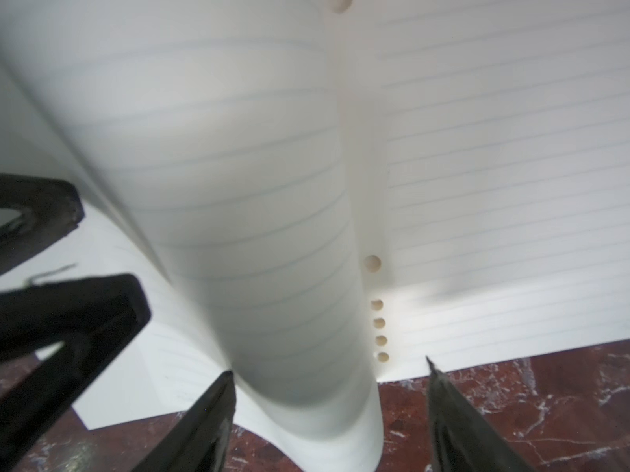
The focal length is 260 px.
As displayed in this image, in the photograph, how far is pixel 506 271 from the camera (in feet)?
0.372

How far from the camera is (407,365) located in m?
0.133

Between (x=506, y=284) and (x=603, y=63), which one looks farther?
(x=506, y=284)

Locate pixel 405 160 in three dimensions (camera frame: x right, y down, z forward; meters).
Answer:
(0.034, -0.026, 0.096)

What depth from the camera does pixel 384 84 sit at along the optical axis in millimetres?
87

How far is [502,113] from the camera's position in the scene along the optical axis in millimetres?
89

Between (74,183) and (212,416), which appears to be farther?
(74,183)

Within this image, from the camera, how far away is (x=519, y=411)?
14.7cm

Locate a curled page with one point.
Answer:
(285,245)

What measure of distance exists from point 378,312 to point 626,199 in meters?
0.110

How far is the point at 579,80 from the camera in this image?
8.4cm

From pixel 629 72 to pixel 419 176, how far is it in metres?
0.075

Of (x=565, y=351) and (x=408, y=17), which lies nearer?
(x=408, y=17)

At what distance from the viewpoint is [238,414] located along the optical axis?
141 millimetres

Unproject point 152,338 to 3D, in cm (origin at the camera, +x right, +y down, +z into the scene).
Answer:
(-7.4, 4.3, 12.6)

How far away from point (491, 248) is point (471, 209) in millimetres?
21

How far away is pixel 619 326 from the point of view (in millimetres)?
123

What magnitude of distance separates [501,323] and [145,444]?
19.7 centimetres
